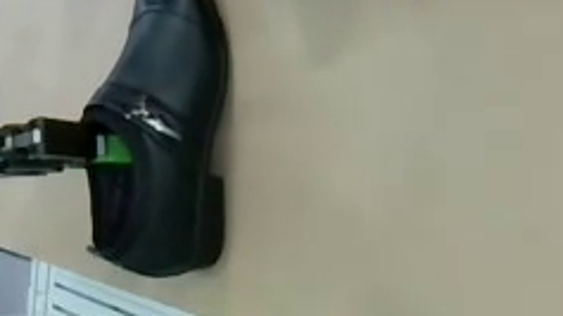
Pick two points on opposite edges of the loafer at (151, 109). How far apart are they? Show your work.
Real size ≈ 10.4 cm
Edges: (86, 108), (219, 112)
Size in pixels = √((219 − 86)² + (112 − 108)²) = 133 px
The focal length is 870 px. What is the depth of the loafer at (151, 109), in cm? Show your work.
Distance from the camera = focal length × real size ÷ size in pixels = 870 × 10.4 ÷ 133 = 68.0 cm
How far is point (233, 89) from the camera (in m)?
0.685
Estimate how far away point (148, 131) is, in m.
0.635
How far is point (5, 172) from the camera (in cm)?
62.5
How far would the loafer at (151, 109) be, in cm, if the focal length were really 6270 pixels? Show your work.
Distance from the camera = focal length × real size ÷ size in pixels = 6270 × 10.4 ÷ 133 = 490.3 cm
